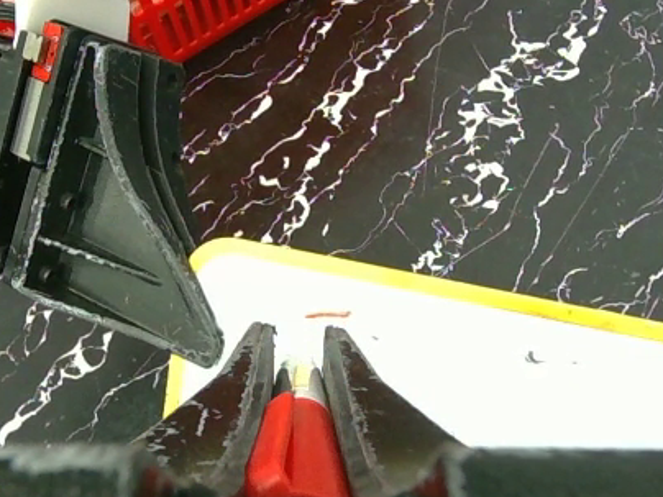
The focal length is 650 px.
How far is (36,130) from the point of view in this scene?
223 millimetres

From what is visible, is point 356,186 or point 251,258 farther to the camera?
point 356,186

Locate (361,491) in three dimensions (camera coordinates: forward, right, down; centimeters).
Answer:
(6.5, 0.3, 2.5)

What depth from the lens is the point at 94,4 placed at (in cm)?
24.0

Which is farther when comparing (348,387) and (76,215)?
(76,215)

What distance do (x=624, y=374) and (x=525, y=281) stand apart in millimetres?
179

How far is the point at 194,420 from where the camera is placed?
90mm

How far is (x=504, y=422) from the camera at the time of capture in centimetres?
21.9

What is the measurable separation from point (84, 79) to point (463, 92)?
32.0 centimetres

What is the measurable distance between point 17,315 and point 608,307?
0.371 m

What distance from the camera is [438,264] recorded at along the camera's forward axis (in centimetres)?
39.9

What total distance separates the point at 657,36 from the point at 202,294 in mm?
420

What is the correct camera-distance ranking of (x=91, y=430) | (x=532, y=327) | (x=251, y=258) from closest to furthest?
1. (x=532, y=327)
2. (x=251, y=258)
3. (x=91, y=430)

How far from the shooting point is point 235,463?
0.246 ft

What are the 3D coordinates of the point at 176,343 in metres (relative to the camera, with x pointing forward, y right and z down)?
(0.240, -0.059, 0.036)

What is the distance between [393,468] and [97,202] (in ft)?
0.656

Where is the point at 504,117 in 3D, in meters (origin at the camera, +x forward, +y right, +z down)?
(0.462, 0.123, -0.093)

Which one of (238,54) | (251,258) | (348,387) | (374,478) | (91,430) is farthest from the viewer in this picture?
(238,54)

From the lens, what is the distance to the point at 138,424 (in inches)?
14.36

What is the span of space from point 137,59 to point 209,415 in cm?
18.2

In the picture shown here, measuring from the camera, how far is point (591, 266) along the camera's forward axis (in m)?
0.385

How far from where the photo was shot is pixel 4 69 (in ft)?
0.721

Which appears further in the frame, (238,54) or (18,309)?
(238,54)
